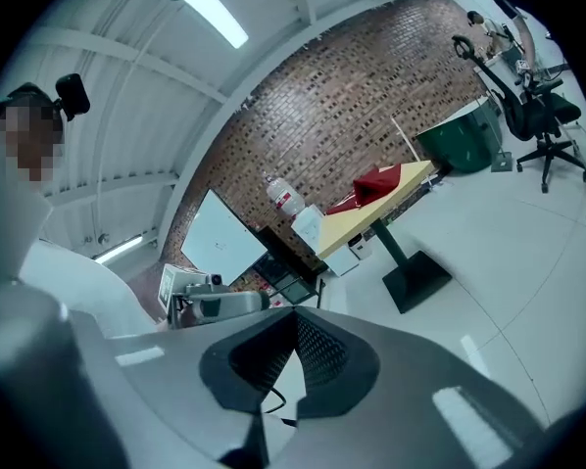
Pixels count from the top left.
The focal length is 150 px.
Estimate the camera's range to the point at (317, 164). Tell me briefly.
Roughly 1.67 m.
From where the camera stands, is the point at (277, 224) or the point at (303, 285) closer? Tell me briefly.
It's the point at (303, 285).
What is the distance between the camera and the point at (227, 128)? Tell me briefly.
Its depth is about 1.70 m.
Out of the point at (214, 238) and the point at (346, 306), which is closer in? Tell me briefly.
The point at (346, 306), by the look of it.
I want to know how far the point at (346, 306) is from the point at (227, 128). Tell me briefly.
Around 2.58 m.
